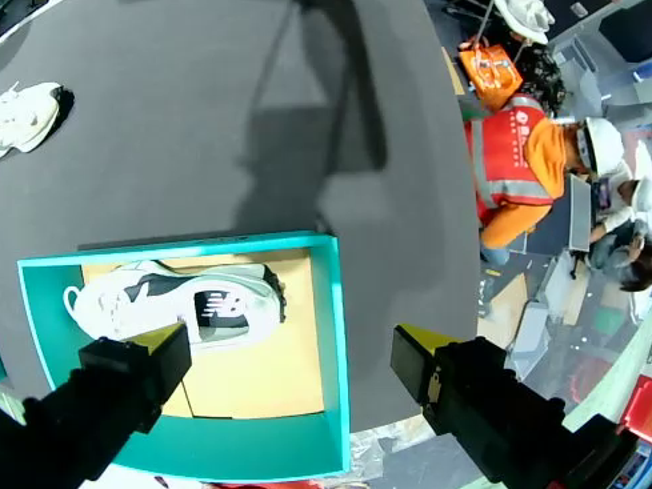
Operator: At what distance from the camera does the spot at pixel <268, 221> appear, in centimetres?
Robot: About 36.7 centimetres.
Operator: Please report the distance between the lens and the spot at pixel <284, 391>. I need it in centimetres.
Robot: About 38.0 centimetres.
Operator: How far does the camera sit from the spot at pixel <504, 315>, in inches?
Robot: About 54.3 inches.
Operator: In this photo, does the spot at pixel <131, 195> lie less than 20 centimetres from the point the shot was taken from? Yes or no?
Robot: No.
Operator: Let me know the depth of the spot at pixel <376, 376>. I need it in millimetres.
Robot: About 415 millimetres.
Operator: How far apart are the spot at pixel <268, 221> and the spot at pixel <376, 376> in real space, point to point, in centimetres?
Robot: About 29.3 centimetres.
